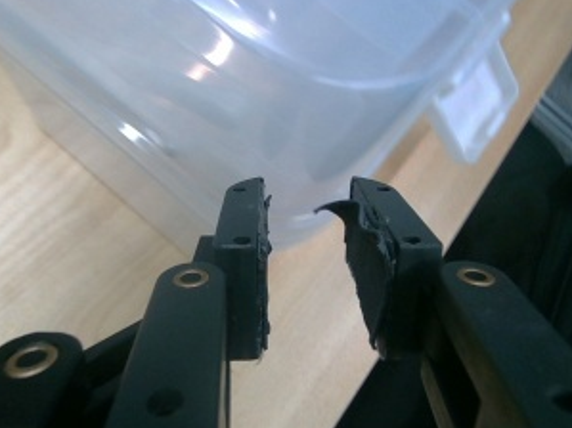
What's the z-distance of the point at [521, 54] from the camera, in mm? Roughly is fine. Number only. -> 365
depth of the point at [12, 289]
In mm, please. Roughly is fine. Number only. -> 212
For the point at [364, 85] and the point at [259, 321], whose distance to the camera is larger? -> point at [364, 85]
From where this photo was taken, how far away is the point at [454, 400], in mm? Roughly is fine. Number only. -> 73
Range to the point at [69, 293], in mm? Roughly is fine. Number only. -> 218
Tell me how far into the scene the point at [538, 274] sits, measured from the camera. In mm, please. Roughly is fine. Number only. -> 304
